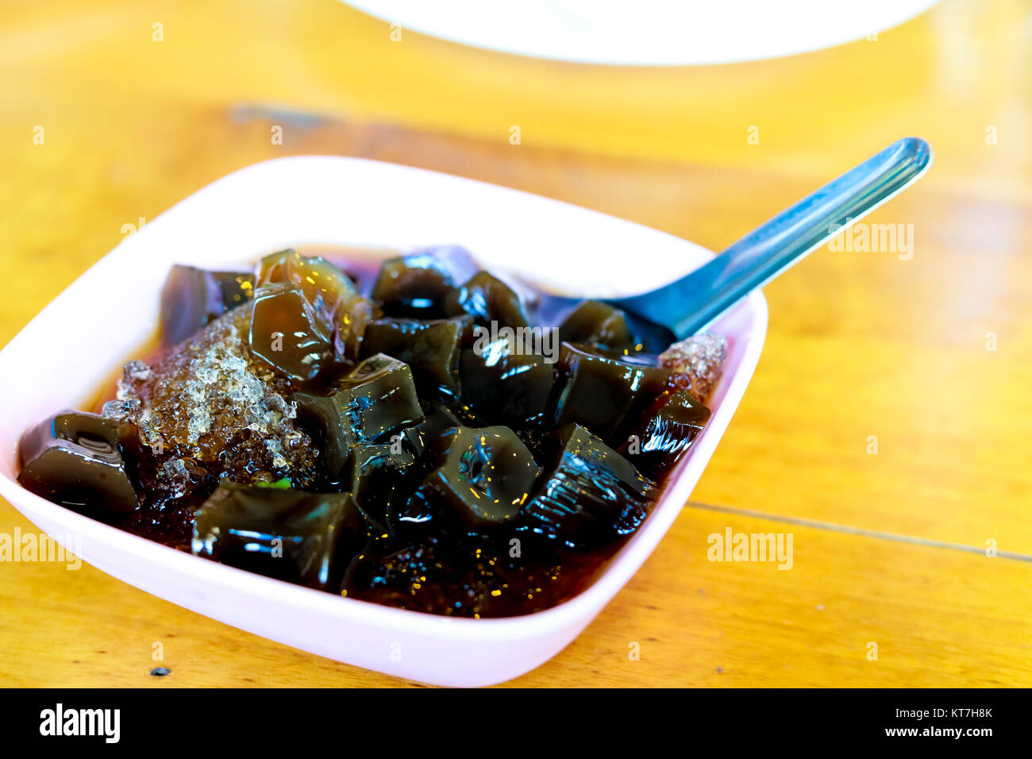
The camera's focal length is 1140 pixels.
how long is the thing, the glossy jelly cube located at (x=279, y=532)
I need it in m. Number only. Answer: 0.025
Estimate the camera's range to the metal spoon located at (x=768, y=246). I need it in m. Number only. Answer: 0.224
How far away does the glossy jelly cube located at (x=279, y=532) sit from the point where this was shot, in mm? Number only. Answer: 169
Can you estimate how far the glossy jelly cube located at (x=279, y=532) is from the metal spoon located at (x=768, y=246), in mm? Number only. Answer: 112
